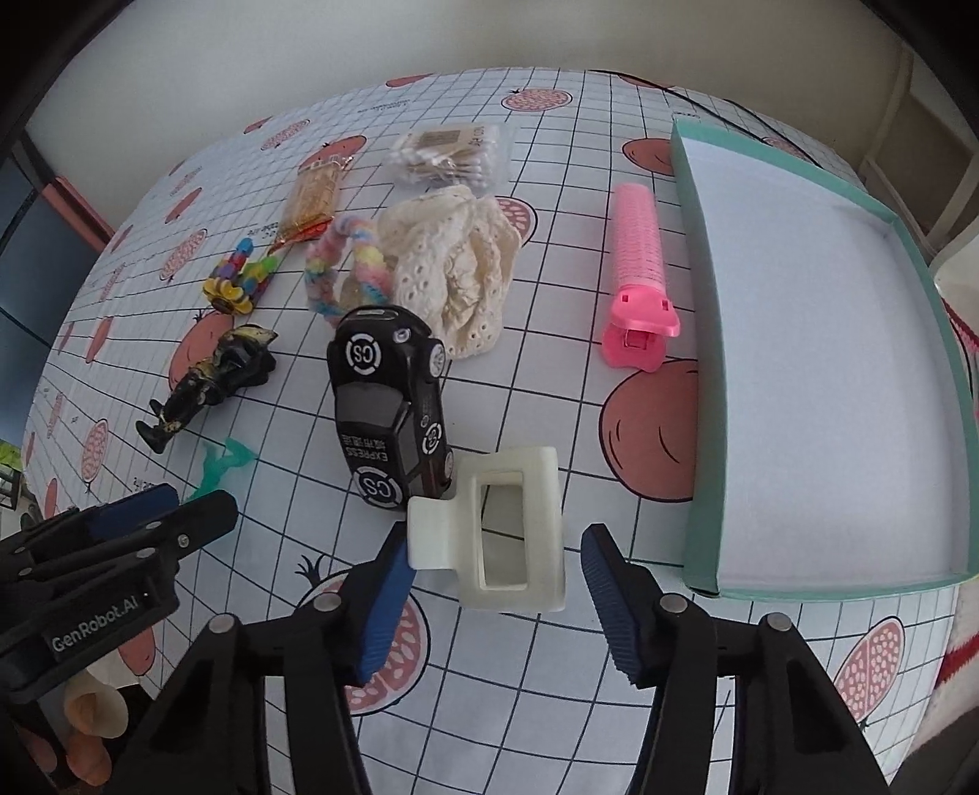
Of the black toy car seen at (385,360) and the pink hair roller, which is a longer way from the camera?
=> The pink hair roller is further away.
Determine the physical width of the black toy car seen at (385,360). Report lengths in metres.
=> I'd put it at 0.033 m.
